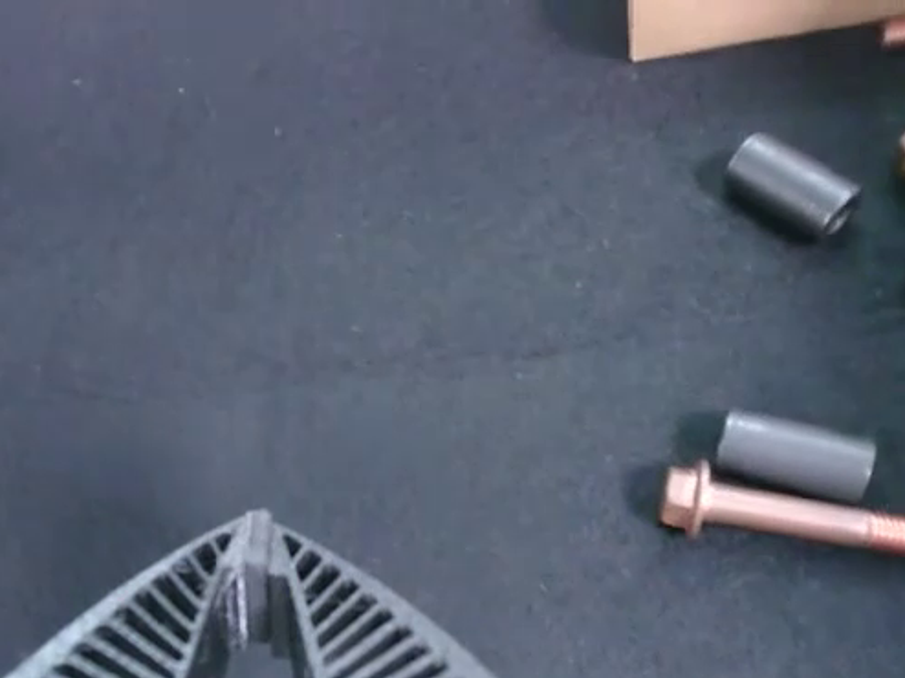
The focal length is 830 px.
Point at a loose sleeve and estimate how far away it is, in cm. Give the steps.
Position in the image: (795, 457)
Opposite edges: (786, 490), (803, 423)
Size in the image = √((803 − 786)² + (490 − 423)²) = 69 px
Real size ≈ 1.8 cm
Distance = focal length × real size ÷ size in the image = 830 × 1.8 ÷ 69 = 21.7 cm
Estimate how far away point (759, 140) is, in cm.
24.2
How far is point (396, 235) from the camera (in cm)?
28.8
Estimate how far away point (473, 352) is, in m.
0.26
